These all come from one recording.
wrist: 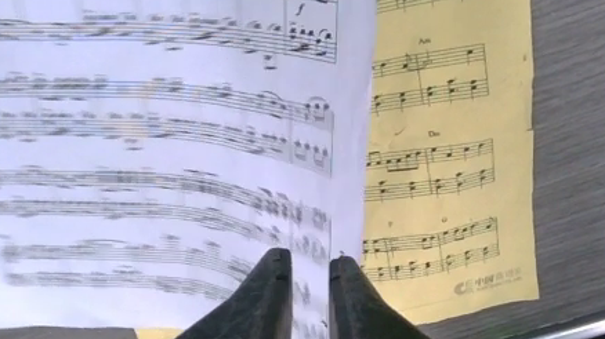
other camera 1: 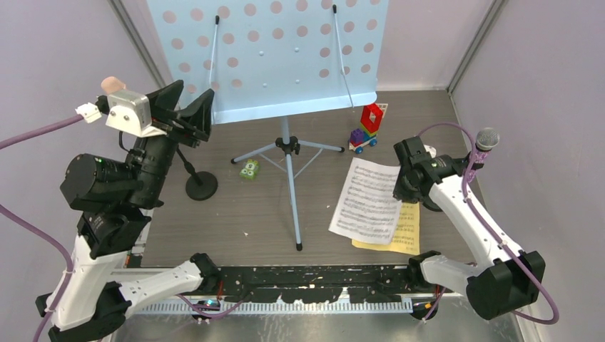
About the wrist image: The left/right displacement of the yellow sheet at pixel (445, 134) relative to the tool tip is 5.8 cm to the right.
